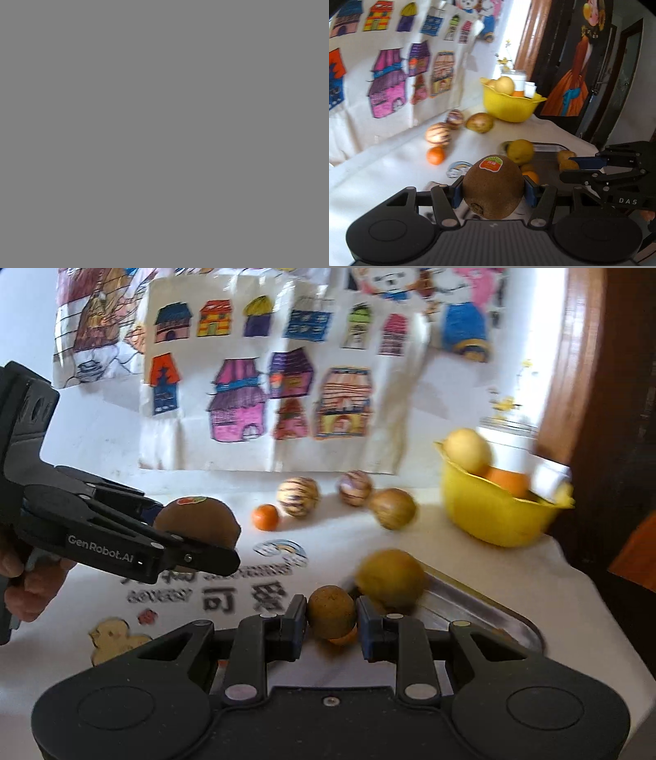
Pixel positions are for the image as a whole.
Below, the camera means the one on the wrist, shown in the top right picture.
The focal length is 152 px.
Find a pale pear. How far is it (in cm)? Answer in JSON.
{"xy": [504, 86], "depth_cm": 37.7}
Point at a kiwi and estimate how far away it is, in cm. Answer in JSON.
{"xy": [493, 187], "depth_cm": 11.1}
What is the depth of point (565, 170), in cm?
18.0
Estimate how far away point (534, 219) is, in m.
0.06
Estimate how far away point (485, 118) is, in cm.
36.2
